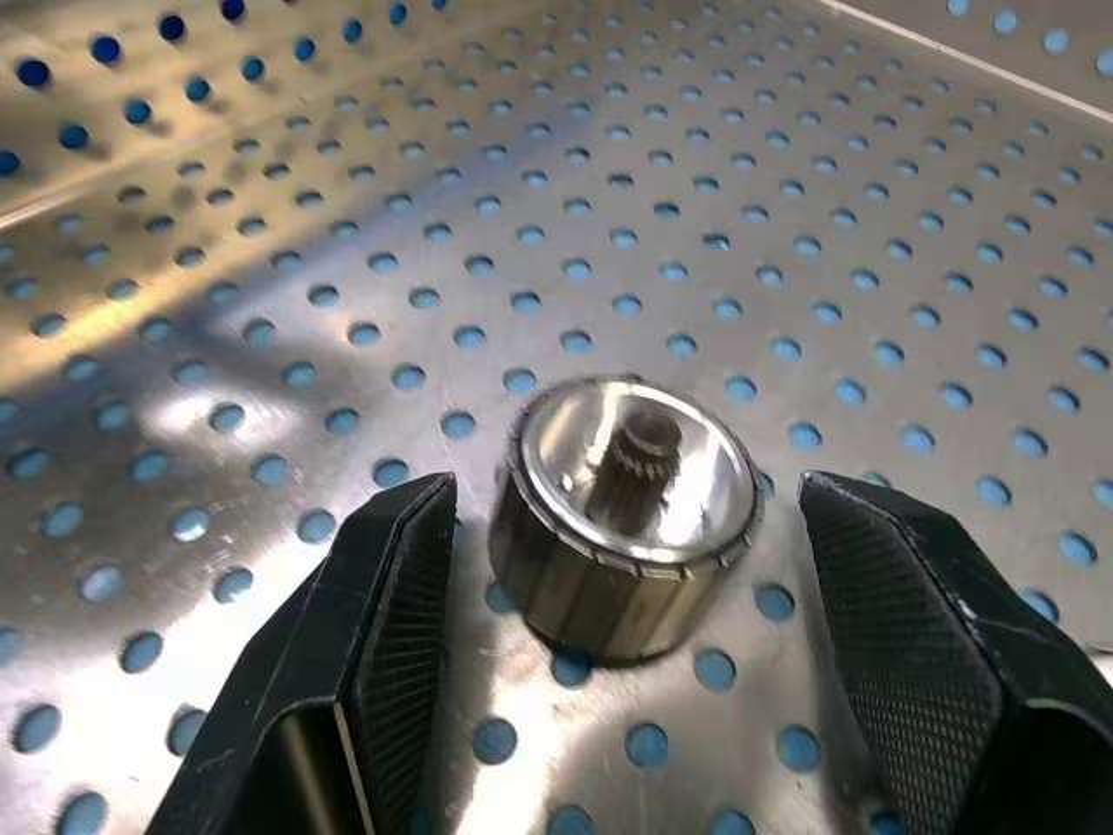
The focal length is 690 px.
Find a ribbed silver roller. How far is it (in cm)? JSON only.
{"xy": [628, 512], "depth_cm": 8.5}
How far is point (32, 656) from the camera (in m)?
0.10
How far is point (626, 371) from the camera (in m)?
0.13
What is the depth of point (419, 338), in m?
0.14
